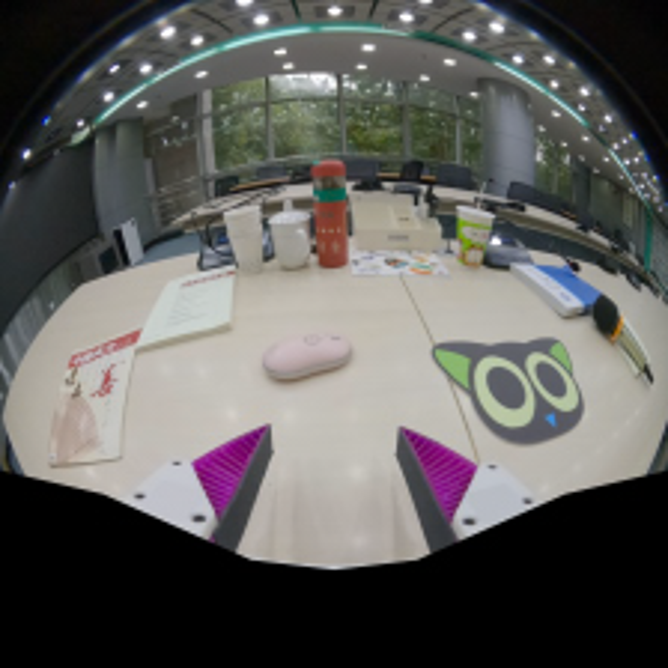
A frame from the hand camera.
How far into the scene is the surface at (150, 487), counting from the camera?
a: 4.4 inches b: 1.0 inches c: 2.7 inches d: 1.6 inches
c: 2.7 inches
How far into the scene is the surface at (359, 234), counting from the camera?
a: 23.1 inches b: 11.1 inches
a: 23.1 inches
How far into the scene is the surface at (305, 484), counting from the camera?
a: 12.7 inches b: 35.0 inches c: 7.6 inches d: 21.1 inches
c: 7.6 inches
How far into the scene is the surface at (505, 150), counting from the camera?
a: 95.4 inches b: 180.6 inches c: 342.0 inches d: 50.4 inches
a: 95.4 inches
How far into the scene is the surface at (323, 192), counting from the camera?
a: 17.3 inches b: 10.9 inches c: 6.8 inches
a: 17.3 inches
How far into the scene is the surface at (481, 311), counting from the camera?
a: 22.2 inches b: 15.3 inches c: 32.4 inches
b: 15.3 inches
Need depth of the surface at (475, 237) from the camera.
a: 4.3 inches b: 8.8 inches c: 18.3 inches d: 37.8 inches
c: 18.3 inches
